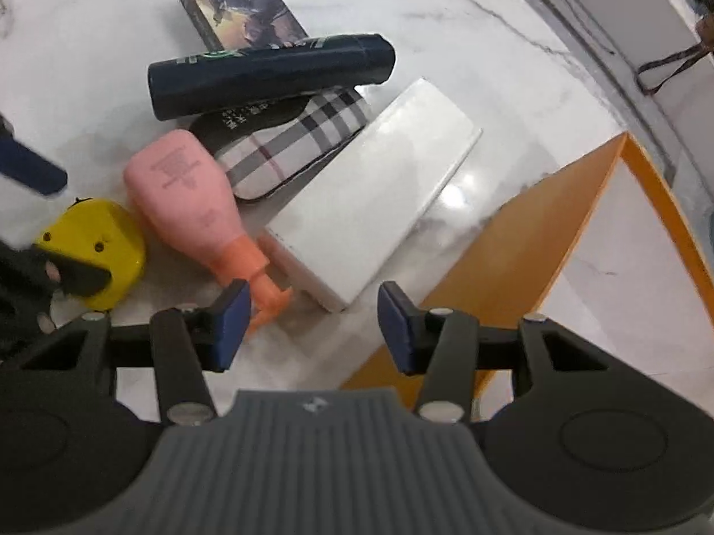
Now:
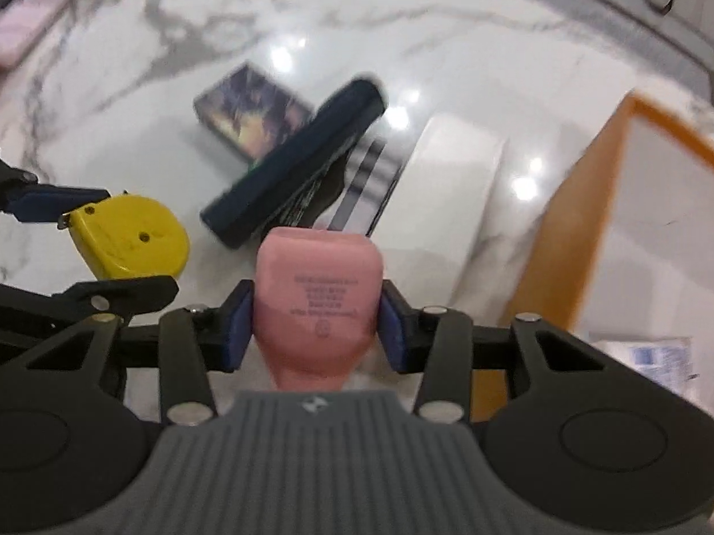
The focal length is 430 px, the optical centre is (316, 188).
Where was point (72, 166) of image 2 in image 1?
[33, 4]
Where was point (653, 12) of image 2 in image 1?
[637, 89]
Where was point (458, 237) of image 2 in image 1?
[407, 206]
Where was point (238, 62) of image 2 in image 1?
out of view
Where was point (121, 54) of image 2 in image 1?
out of view
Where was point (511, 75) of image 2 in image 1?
[501, 78]
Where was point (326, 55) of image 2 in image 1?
out of view
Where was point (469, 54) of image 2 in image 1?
[468, 42]
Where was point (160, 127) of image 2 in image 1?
out of view
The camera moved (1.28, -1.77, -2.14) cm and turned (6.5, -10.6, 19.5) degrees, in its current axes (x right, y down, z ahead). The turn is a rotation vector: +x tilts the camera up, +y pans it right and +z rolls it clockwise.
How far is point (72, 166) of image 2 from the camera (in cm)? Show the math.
Match in image 1: (33, 4)
Lens distortion: too large to triangulate
Depth ≈ 31.2 cm
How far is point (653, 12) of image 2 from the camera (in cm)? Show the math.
Match in image 1: (637, 89)
Lens distortion: too large to triangulate
Depth ≈ 101.3 cm
